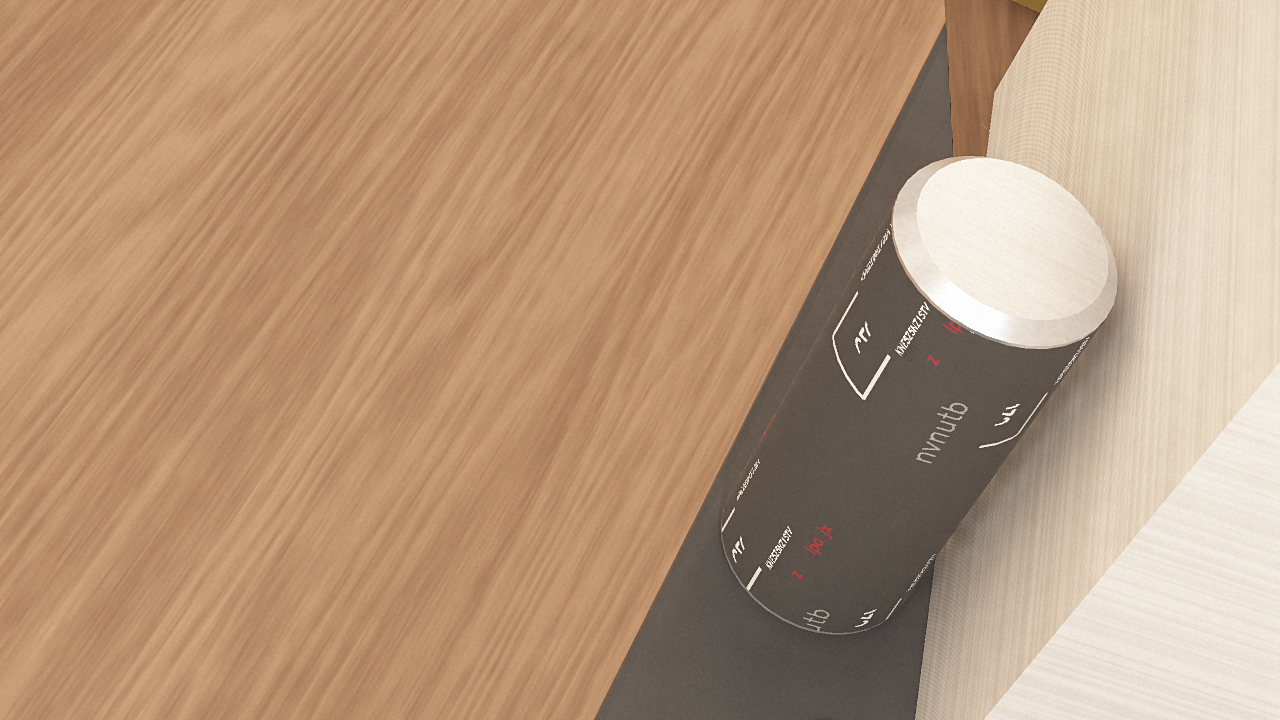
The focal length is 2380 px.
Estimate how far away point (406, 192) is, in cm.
175.9
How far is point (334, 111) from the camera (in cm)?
178.6
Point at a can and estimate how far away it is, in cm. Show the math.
Location: (916, 390)
Edges: (821, 332), (1003, 462)
Apparent size = √((1003 - 821)² + (462 - 332)²) = 224 px
True size ≈ 5.2 cm
Distance from the camera = focal length × true size / apparent size = 2380 × 5.2 / 224 = 55.2 cm
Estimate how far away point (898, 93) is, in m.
1.967
